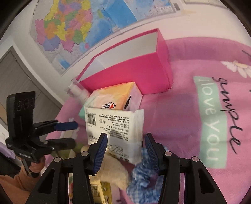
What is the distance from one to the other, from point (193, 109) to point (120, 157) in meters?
0.143

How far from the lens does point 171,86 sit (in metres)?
0.181

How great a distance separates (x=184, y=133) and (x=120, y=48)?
0.324 metres

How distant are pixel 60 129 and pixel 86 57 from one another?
421 millimetres

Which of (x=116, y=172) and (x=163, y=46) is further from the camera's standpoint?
(x=163, y=46)

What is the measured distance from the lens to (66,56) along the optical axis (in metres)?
0.459

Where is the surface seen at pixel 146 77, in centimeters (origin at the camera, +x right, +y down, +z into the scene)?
(3.7, -6.2, 16.9)

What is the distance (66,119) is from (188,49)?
53.6cm

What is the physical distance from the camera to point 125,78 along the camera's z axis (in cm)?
18.8

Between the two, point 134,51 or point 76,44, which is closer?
point 134,51

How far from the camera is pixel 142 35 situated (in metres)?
0.227

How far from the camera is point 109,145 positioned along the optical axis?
142 millimetres

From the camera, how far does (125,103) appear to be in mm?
161

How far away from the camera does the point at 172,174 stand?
5.0cm

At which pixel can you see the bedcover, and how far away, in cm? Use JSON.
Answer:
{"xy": [196, 110], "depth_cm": 13.2}

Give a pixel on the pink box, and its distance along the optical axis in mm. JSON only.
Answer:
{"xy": [133, 70], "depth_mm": 164}

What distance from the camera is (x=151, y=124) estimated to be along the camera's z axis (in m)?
0.163

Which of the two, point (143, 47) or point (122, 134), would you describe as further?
point (143, 47)

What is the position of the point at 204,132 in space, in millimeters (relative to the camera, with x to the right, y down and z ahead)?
(111, 31, 103)
